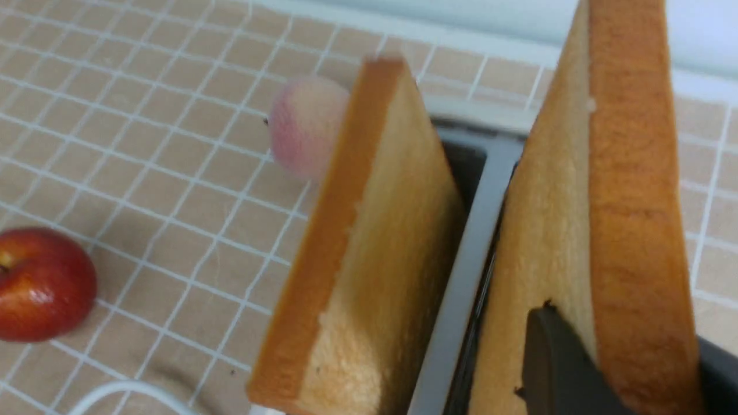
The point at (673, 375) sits 8.3cm from the camera.
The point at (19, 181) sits 50.3cm from the camera.
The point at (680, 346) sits 8.0cm from the camera.
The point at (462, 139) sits 23.9cm from the camera.
